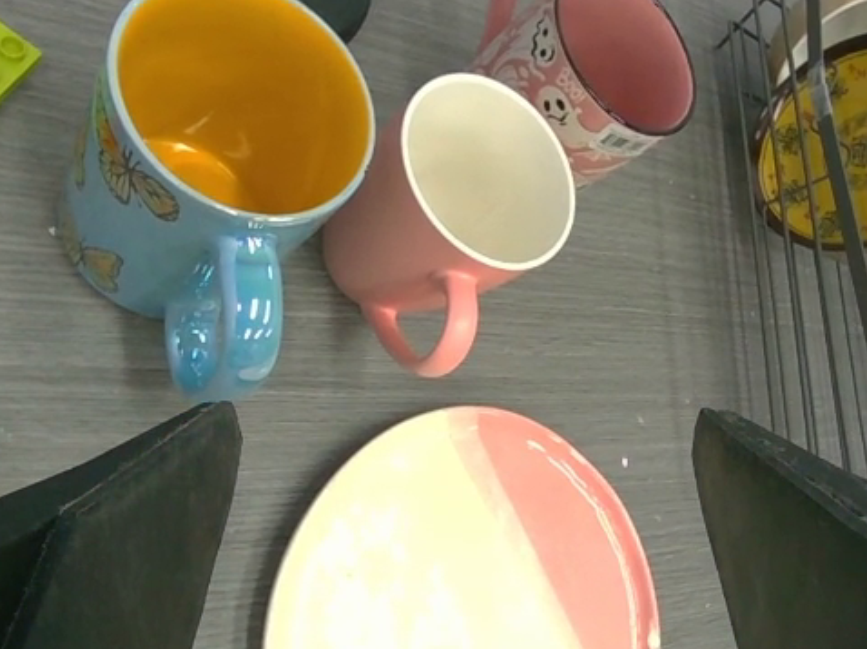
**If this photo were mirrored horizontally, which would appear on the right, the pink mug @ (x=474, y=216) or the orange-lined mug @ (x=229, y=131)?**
the orange-lined mug

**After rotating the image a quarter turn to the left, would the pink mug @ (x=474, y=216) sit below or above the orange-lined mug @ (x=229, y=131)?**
above

